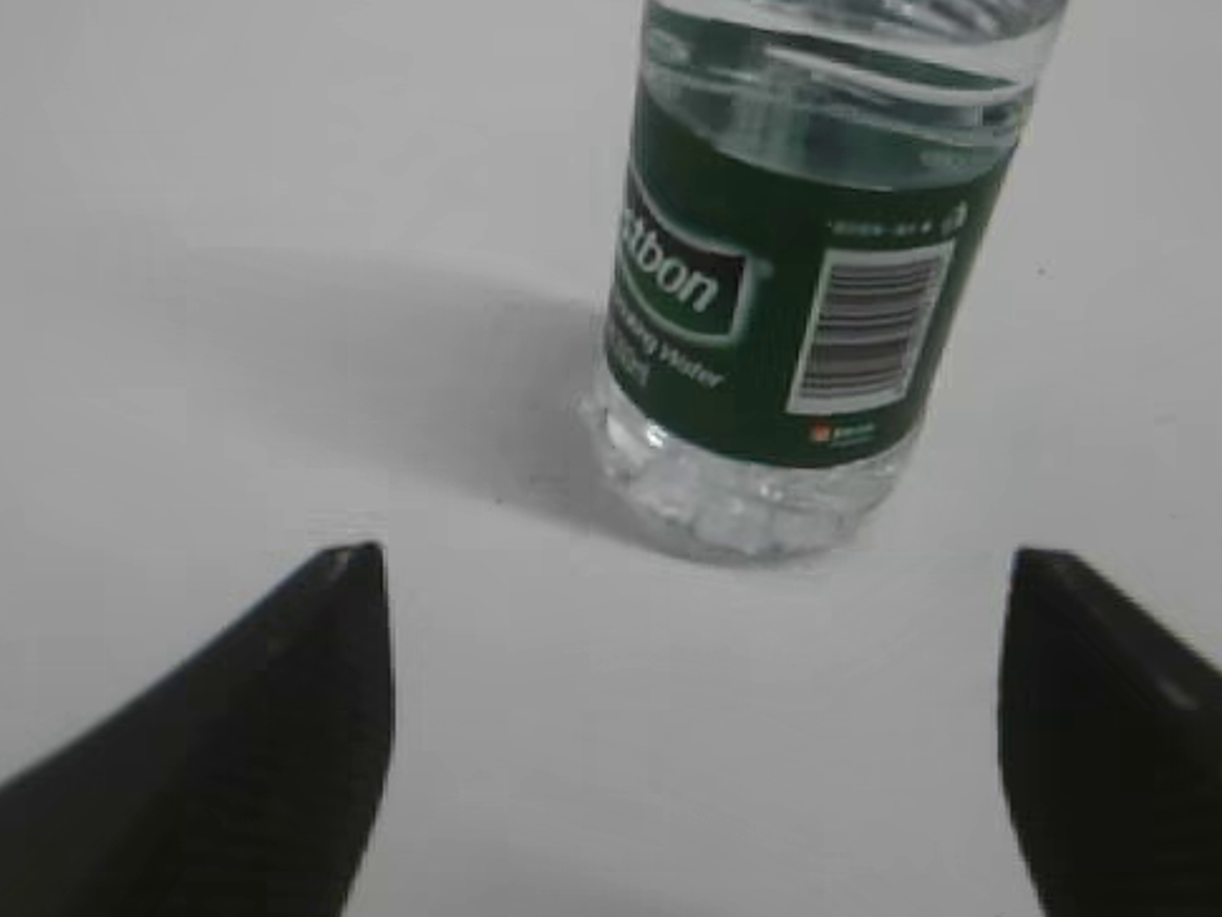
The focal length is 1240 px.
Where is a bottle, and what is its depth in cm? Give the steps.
Location: (812, 220)
Edge pixels: (639, 99), (1004, 175)
Size in pixels = sqrt((1004 - 639)^2 + (175 - 99)^2) = 373 px
Physical size: about 5.4 cm
Distance = focal length * physical size / size in pixels = 1240 * 5.4 / 373 = 18.0 cm
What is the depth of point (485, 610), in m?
0.200
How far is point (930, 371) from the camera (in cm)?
20.1
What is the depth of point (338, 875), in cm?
10.6
